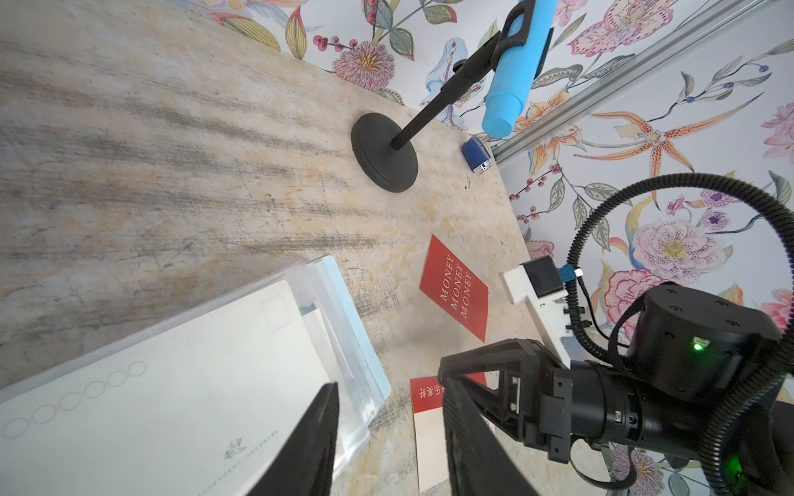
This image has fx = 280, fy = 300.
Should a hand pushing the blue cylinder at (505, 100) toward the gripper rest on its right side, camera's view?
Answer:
yes
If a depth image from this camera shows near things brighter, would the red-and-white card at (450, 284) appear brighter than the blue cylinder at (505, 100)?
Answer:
no
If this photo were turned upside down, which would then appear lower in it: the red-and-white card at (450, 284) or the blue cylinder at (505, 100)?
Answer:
the blue cylinder
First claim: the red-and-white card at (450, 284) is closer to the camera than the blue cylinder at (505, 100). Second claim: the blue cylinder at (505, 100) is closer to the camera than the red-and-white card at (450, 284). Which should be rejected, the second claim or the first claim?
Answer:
the first claim
